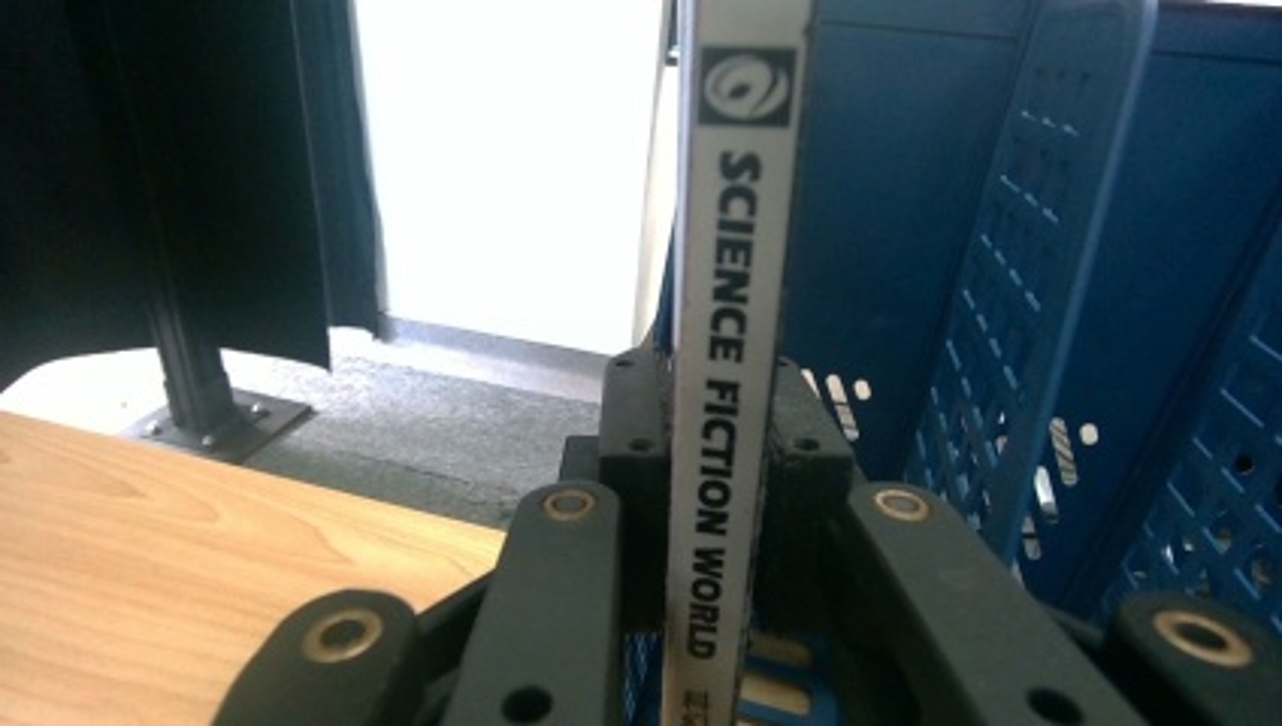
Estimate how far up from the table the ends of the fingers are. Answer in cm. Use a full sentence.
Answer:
The fingertips are 19.9 centimeters off the table.
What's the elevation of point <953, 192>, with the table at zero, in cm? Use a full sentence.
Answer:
Point <953, 192> is 21.1 centimeters above the table.
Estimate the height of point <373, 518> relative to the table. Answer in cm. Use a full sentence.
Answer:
Measured up from the table, point <373, 518> is at 0.0 centimeters.
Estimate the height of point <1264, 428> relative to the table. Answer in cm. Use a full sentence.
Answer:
Point <1264, 428> is 16.4 centimeters above the table.
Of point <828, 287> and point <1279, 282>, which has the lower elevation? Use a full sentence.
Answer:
The one that's lower is point <828, 287>.
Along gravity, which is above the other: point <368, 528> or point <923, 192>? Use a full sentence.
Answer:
The one that's higher is point <923, 192>.
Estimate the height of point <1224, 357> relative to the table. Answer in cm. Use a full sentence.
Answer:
Point <1224, 357> is 17.4 centimeters above the table.
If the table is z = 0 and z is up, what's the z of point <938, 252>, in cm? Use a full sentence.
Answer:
Point <938, 252> is 19.0 centimeters above the table.
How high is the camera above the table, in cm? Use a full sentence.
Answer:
The lens's height over the table is 25.7 centimeters.
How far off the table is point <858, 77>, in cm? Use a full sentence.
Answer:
Relative to the table, the height of point <858, 77> is 24.3 centimeters.
